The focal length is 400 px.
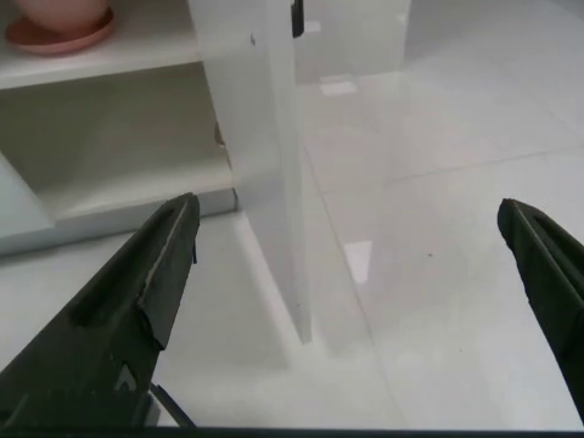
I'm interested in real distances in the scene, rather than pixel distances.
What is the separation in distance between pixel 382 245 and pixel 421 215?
0.133m

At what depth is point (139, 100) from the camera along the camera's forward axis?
1056 millimetres

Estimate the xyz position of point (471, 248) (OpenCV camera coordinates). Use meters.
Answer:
(0.402, 0.068, 0.863)

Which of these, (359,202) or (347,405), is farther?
(359,202)

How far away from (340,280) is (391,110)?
634mm

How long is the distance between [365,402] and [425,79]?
1064 millimetres

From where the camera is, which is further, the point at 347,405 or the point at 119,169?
the point at 119,169

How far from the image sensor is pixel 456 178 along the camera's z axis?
39.67 inches

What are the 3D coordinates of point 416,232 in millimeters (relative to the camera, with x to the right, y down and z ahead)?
(289, 33, 903)

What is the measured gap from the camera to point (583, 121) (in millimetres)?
1128

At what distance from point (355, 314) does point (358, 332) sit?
0.128 feet

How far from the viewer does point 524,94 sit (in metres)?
1.231

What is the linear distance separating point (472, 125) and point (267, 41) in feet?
3.373

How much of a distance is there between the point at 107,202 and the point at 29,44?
12.17 inches

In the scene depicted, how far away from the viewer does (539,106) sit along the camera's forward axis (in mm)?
1184

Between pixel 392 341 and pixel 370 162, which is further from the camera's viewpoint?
pixel 370 162

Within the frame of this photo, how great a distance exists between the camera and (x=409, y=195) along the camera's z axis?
0.981m

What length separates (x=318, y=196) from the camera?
39.43 inches

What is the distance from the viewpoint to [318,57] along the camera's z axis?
1.329 meters

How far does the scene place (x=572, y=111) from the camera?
1.160 m

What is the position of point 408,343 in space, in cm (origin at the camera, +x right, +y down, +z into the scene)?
(22.0, 23.6, 73.5)
